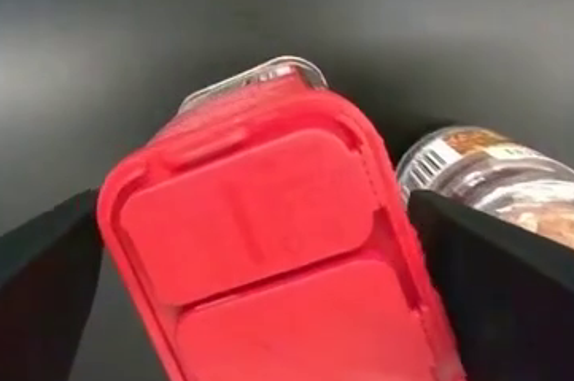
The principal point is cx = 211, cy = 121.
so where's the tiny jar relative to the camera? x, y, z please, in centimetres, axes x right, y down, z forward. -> (6.5, 1.4, 10.5)
